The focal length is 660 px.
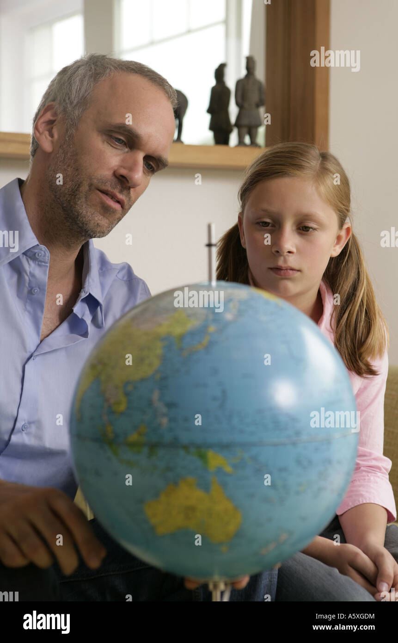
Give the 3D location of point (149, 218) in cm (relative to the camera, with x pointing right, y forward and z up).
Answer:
(-19, 246, 39)

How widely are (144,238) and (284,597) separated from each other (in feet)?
5.69

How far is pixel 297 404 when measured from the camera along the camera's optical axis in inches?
24.1

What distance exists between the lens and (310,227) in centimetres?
132

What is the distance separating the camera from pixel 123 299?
4.96ft

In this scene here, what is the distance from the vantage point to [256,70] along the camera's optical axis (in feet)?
8.82

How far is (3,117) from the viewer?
2342mm

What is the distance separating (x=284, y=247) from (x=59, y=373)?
1.66 feet

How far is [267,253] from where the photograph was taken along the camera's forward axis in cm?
131

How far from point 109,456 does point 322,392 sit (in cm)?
21

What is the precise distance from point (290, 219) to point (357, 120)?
1430 mm

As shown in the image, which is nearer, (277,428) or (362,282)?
(277,428)

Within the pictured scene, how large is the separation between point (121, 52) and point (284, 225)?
5.37ft

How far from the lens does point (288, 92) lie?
2648mm

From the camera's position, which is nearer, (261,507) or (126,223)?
(261,507)

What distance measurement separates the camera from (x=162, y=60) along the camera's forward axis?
8.58 ft

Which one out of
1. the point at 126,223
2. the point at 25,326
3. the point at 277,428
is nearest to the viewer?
the point at 277,428

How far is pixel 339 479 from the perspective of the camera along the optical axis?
65cm

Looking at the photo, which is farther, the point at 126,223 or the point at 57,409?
the point at 126,223

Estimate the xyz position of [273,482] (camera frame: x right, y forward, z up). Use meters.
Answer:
(0.07, 0.60, -0.15)

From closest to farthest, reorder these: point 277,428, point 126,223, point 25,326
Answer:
point 277,428
point 25,326
point 126,223

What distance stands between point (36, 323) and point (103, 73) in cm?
55

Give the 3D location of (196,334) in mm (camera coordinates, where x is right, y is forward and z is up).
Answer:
(-2, 628, -12)
